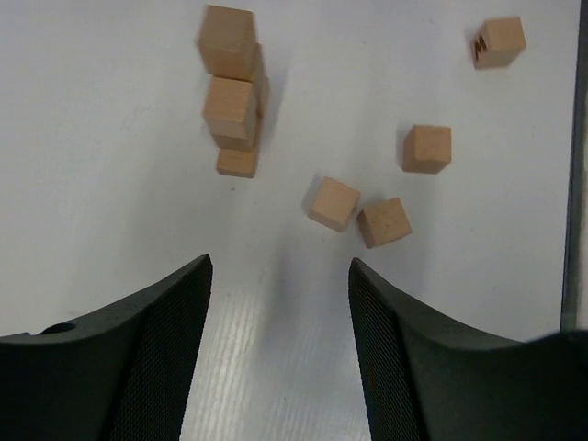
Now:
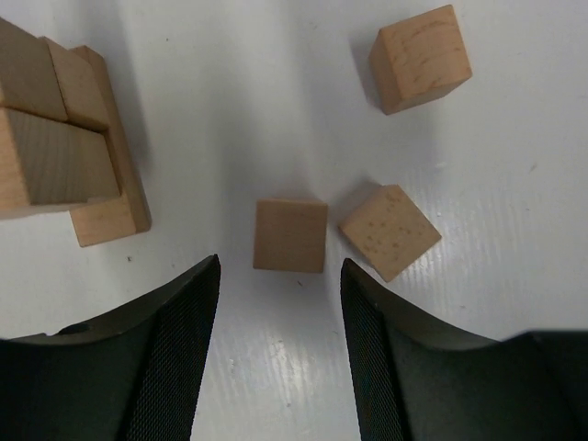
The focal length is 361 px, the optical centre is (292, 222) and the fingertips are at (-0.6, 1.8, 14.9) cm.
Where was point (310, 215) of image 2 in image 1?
[349, 193]
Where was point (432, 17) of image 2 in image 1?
[440, 129]
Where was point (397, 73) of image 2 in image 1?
[416, 146]
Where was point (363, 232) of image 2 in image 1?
[373, 213]
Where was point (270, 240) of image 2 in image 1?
[324, 197]
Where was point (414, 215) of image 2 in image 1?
[402, 215]
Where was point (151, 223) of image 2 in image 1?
[254, 175]
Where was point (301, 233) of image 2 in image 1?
[341, 200]
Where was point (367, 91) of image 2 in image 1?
[397, 157]
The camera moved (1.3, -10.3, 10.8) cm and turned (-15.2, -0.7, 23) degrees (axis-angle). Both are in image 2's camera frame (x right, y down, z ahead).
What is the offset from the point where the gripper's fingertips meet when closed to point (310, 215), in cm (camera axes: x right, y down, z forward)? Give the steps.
Match in image 1: (349, 193)
Lens distortion: small
Without the rotation = (349, 193) rotated by (15.2, 0.7, -23) degrees = (320, 72)
Parallax in y = 72 - 215 = -143 px
Pixels from centre = 72 - 222 = -150 px
Depth = (focal length * move down - pixels from centre * move ahead) / parallax = (361 * (-10.3) - (-150) * 10.8) / (-143) = (-3718.3 - (-1620)) / (-143) = -2098.3 / (-143) = 14.7 cm
Right of the camera = (x - centre x) * depth / focal length = (310 - 292) * 14.7 / 361 = 0.7 cm
Down from the camera = (y - centre y) * depth / focal length = (215 - 222) * 14.7 / 361 = -0.3 cm
Offset = (right, down, depth) - fingertips = (0.7, -0.3, 14.7) - (-0.6, 1.8, 14.9) = (1.3, -2.1, -0.2) cm
Between the fingers? maybe
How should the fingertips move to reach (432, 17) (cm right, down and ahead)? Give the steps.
Match in image 1: (440, 129)
Lens distortion: small
Without the rotation = (440, 129) rotated by (15.2, 0.7, -23) degrees = (390, -44)
Parallax in y = -44 - 17 = -61 px
Pixels from centre = -44 - 222 = -266 px
Depth = (focal length * move down - pixels from centre * move ahead) / parallax = (361 * (-10.3) - (-266) * 10.8) / (-61) = (-3718.3 - (-2872.8)) / (-61) = -845.5 / (-61) = 13.9 cm
Right of the camera ~ 5.5 cm
Down from the camera ~ -8.0 cm
Offset = (right, down, depth) - fingertips = (5.5, -8.0, 13.9) - (-0.6, 1.8, 14.9) = (6.1, -9.8, -1.0) cm
Between the fingers? no
